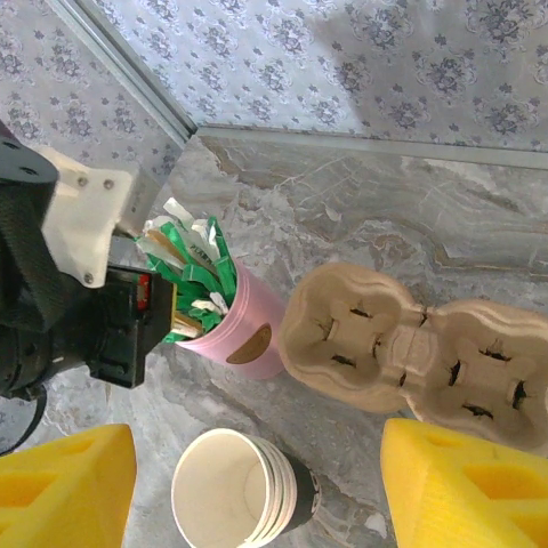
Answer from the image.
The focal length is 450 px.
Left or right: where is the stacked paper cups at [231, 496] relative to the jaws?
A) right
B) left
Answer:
B)
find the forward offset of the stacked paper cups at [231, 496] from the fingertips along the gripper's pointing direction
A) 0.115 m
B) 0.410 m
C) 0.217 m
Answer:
C)
